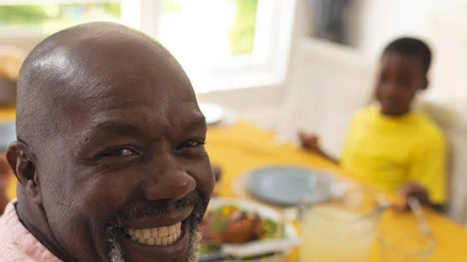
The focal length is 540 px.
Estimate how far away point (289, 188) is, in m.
1.590
